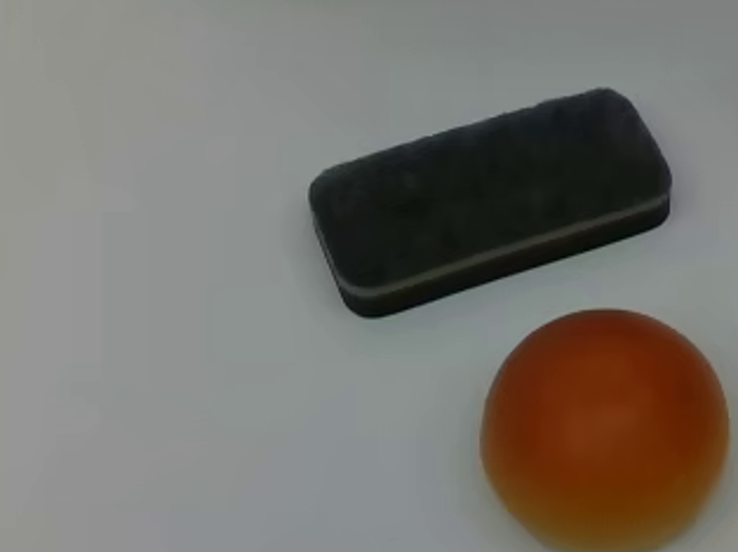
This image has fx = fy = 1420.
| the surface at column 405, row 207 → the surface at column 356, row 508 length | 10 cm |
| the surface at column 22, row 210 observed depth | 48 cm |
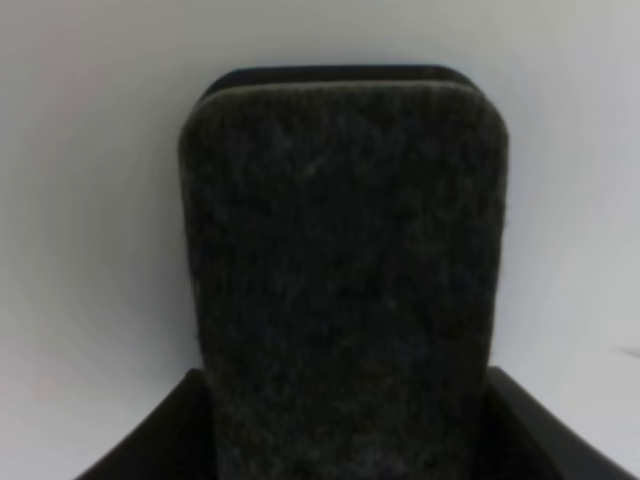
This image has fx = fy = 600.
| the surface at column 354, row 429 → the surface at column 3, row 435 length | 8 cm |
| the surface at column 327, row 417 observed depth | 10 cm |
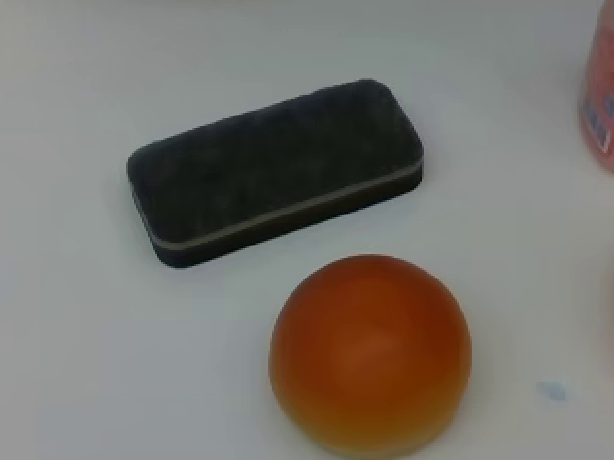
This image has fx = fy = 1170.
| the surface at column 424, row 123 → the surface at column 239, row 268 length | 10 cm |
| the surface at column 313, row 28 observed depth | 50 cm |
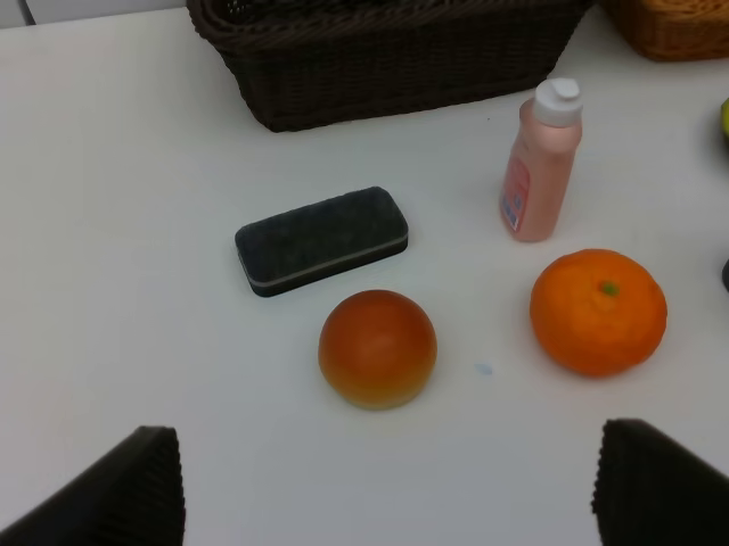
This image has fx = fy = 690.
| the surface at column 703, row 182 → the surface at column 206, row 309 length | 35 cm |
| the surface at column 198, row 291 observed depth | 41 cm |
